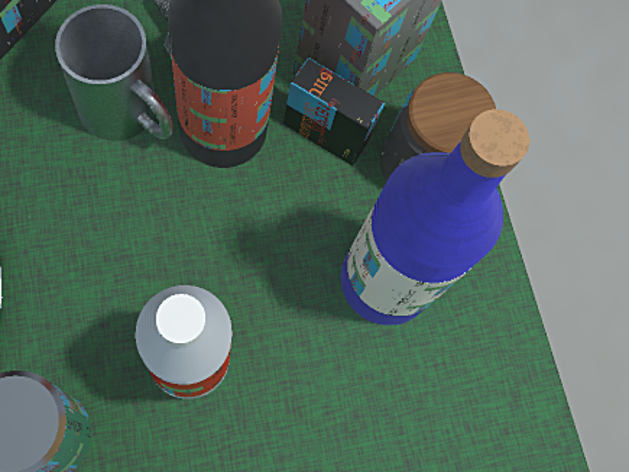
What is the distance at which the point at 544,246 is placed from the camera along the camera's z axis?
5.745 ft

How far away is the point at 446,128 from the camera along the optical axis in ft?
2.075

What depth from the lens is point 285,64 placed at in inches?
29.90

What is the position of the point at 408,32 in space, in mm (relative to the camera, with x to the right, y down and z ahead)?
(74, -159, 672)

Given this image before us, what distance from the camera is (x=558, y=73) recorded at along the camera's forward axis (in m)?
1.866

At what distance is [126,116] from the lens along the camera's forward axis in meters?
0.682

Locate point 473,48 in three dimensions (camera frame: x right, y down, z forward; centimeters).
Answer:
(34.4, -40.5, 186.2)

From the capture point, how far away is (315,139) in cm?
73.2

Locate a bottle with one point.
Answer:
(185, 340)

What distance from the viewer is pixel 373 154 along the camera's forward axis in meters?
0.744

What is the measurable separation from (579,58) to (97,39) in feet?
4.705

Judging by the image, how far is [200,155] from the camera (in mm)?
711
